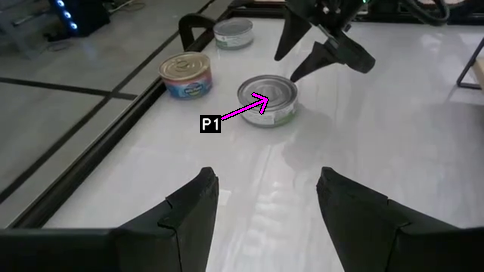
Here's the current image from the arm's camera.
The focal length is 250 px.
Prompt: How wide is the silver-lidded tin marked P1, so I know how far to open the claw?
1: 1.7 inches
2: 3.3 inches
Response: 2

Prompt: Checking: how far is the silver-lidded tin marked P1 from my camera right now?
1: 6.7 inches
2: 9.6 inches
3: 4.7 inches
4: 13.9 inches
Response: 4

